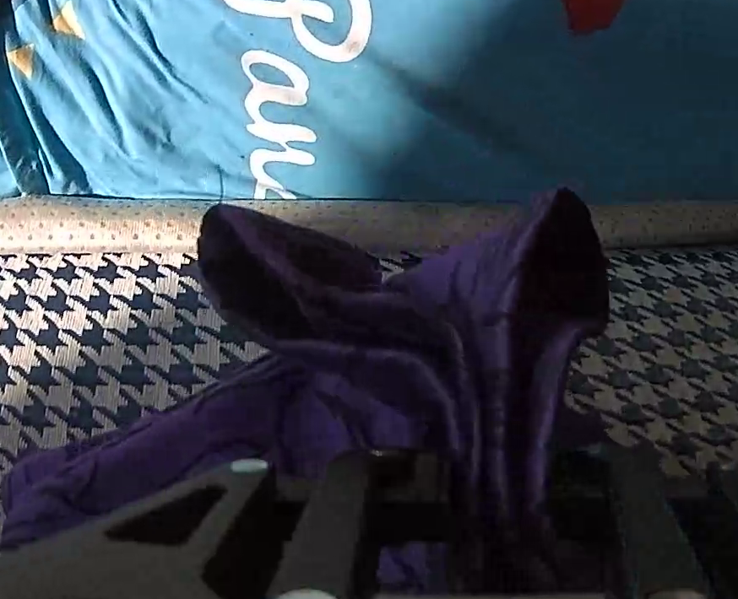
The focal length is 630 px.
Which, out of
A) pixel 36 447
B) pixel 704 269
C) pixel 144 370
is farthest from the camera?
pixel 704 269

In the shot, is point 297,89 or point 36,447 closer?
point 36,447

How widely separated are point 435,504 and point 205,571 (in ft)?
0.130

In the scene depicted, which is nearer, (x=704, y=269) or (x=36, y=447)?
(x=36, y=447)

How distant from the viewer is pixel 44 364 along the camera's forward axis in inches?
11.44

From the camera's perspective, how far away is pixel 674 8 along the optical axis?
0.347m

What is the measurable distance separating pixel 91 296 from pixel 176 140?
0.331 feet

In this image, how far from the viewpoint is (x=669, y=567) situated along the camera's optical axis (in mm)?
63

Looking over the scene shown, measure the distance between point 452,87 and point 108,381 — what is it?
0.814ft

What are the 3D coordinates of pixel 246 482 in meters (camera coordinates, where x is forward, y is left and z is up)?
(0.092, 0.019, -0.028)

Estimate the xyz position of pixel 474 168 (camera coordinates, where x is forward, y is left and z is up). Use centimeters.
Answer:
(37.9, -6.4, 8.1)

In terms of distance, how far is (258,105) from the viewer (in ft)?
1.117

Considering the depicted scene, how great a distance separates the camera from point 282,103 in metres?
0.341

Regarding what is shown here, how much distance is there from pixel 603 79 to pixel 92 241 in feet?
1.065

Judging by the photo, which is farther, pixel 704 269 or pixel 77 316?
pixel 704 269

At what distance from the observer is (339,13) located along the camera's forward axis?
320 millimetres

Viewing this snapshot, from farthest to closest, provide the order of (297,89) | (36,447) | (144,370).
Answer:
(297,89) → (144,370) → (36,447)

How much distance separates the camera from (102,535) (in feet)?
0.257

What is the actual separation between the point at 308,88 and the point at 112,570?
0.309 metres

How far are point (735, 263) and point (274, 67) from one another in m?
0.345

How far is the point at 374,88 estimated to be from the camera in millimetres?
345

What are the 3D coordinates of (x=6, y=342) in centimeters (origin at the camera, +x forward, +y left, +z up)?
(29.4, 19.4, -2.4)

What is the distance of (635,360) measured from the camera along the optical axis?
0.336 metres
